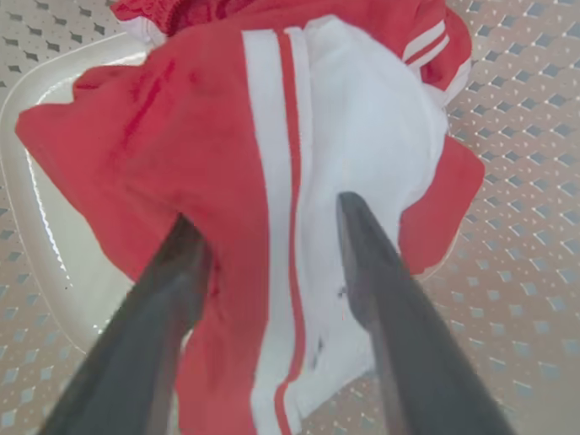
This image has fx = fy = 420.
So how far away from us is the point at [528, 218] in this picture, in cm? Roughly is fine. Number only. 22
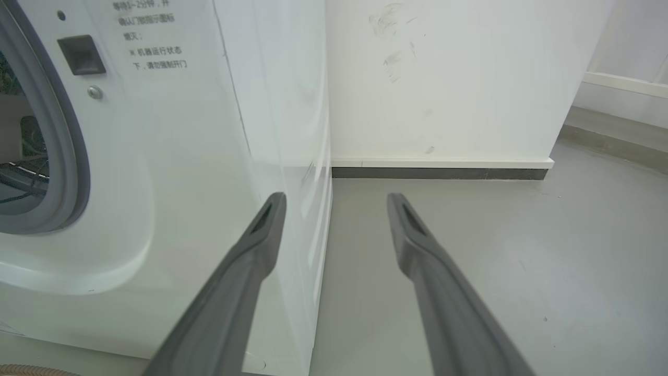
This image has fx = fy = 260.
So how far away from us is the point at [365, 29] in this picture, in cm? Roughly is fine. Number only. 64
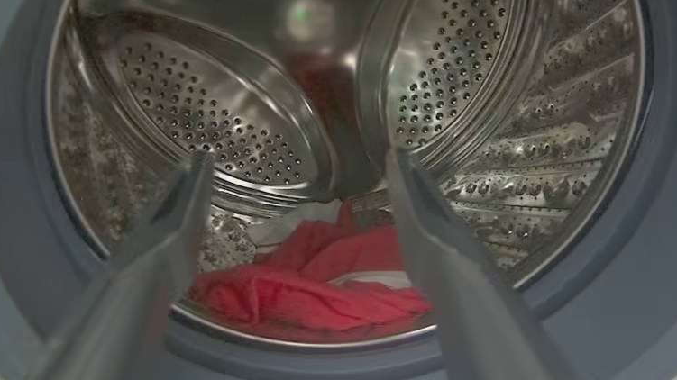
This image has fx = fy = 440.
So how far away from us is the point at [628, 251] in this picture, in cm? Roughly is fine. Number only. 25
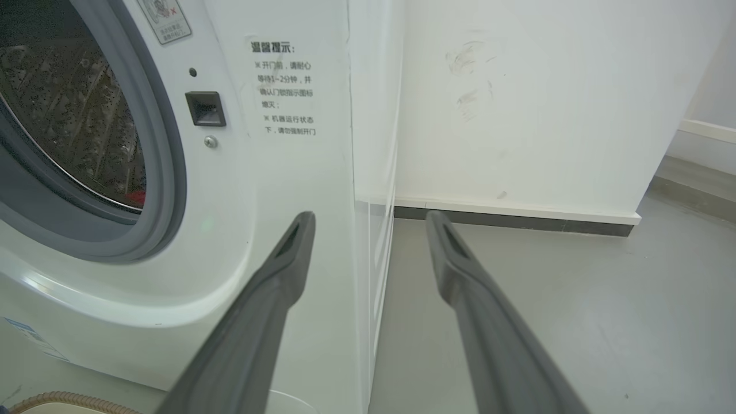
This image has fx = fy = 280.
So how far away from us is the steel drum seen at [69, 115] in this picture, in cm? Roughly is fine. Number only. 47
